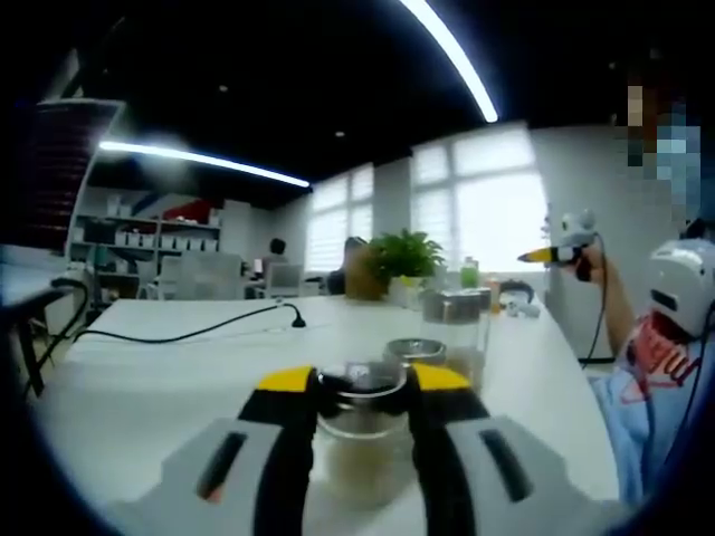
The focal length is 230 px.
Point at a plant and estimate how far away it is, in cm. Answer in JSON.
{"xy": [406, 254], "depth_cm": 104.4}
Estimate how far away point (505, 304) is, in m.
0.84
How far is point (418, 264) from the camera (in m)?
1.05
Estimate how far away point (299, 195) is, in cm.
485.7
